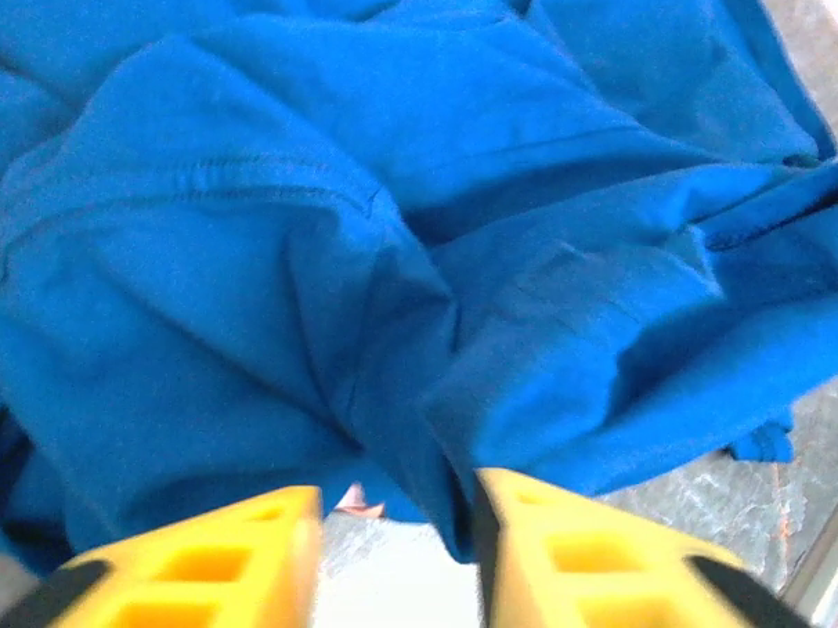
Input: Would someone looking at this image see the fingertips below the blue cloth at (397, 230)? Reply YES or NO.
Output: YES
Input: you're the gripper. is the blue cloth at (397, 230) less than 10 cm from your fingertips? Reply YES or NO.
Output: YES
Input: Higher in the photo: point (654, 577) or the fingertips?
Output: the fingertips
